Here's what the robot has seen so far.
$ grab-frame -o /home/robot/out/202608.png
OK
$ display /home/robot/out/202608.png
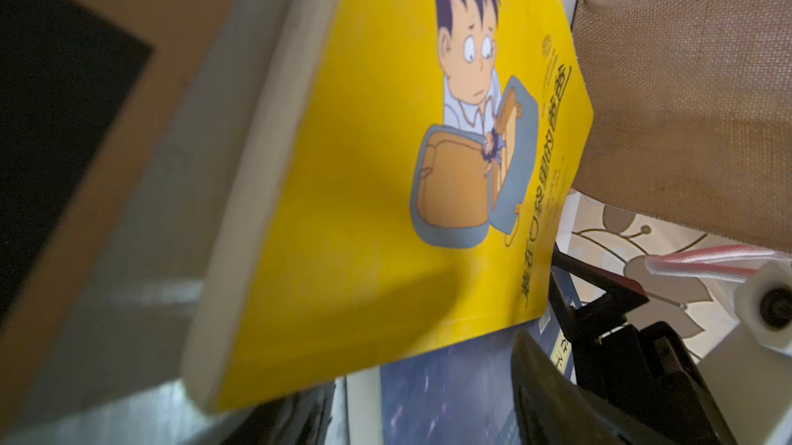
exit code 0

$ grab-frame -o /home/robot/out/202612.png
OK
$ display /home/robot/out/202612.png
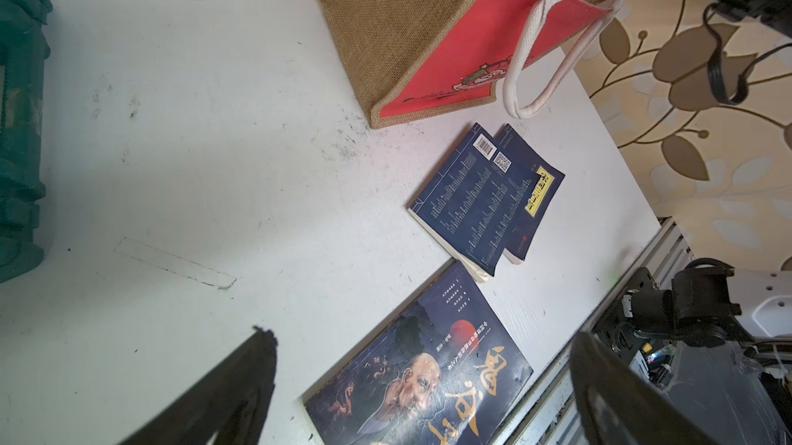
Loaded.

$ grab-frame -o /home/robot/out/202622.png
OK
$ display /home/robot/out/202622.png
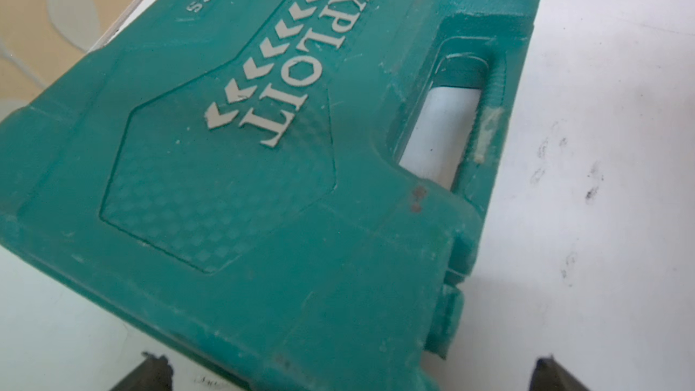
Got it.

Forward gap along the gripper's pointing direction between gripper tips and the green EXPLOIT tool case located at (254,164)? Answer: 2.2 inches
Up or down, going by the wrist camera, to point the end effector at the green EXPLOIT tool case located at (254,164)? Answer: Up
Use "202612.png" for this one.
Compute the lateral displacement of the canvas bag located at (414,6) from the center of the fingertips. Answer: Left 0.4 inches
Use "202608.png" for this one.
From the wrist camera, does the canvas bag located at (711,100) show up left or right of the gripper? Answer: Right
